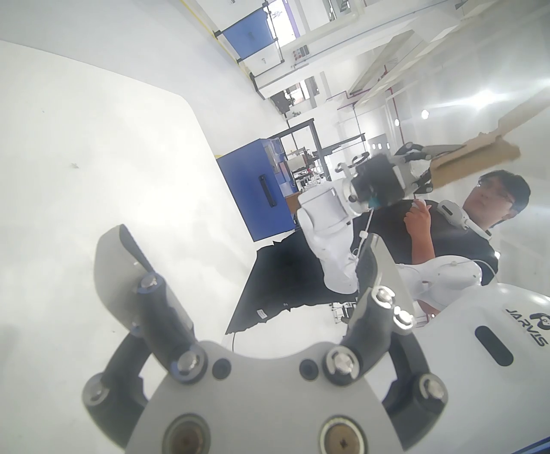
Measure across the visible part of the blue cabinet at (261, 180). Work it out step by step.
Physical size ≈ 40.1 cm
Opposite edges: (245, 145), (285, 232)
Size in pixels = √((285 − 245)² + (232 − 145)²) = 96 px
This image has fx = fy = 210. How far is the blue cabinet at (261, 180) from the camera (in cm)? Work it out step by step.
Depth = focal length × physical size ÷ size in pixels = 210 × 40.1 ÷ 96 = 87.7 cm
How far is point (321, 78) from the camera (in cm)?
643.1
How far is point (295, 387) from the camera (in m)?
0.054
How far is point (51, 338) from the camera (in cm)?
19.7
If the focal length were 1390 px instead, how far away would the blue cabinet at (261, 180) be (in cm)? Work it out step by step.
Depth = focal length × physical size ÷ size in pixels = 1390 × 40.1 ÷ 96 = 580.6 cm
